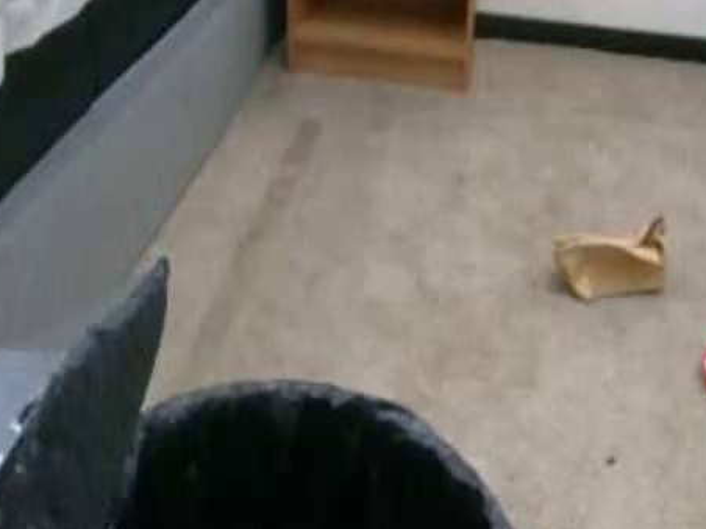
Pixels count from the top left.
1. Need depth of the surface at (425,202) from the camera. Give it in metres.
1.29 metres
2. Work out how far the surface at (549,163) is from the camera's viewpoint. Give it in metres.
1.40 metres
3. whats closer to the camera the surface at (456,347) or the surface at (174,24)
the surface at (456,347)
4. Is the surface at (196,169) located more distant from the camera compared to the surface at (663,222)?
yes
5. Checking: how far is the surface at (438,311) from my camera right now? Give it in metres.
1.06 metres
